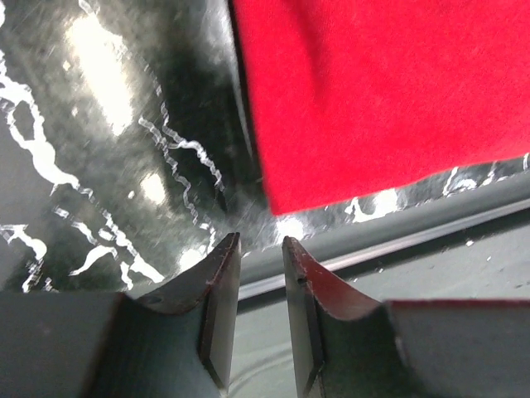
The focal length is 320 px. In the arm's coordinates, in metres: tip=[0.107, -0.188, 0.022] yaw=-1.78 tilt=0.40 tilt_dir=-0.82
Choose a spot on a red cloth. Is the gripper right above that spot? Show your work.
Red cloth: pixel (376, 94)
Where the gripper would land: (255, 224)
Offset right in the picture ≈ 0.044 m
Offset up in the picture ≈ 0.066 m
Picture right, in the arm's axes = (cos(yaw), sin(yaw)) = (cos(-1.78), sin(-1.78)) = (-0.208, -0.978)
Picture up, in the arm's axes = (-sin(yaw), cos(yaw)) = (0.978, -0.208)
Move = offset right · picture right + offset up · picture up = 0.044 · (-0.208, -0.978) + 0.066 · (0.978, -0.208) = (0.055, -0.057) m
Goal = tip + move = (0.107, -0.188) + (0.055, -0.057) = (0.162, -0.245) m
Length of the move = √(0.055² + (-0.057)²) = 0.079 m
Lined up (within 0.02 m)? 0.079 ≥ 0.02, so no
